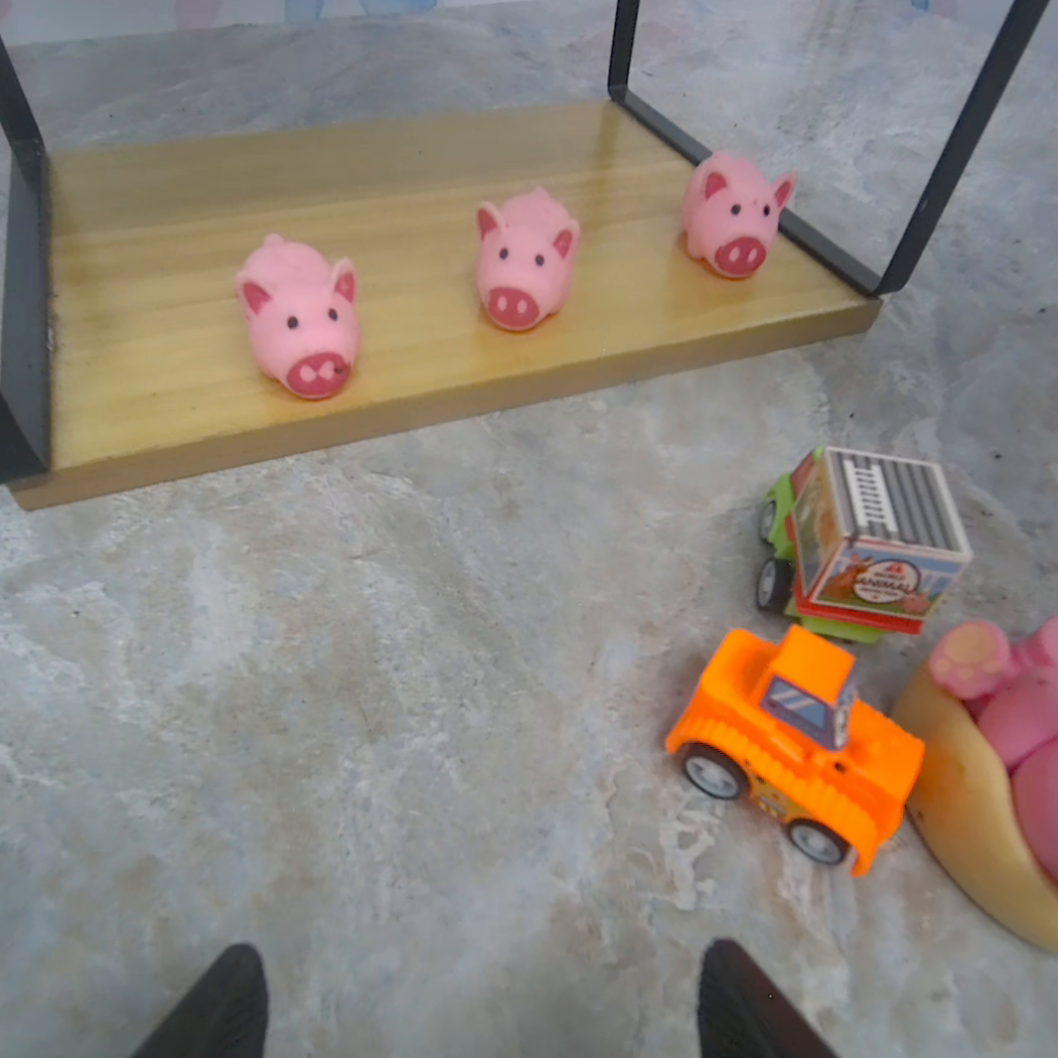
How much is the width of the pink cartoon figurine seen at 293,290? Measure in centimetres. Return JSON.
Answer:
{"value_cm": 3.0}
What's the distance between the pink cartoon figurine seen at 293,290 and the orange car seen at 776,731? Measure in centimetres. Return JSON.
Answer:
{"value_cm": 15.8}
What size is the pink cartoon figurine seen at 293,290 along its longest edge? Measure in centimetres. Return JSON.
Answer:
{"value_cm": 4.3}
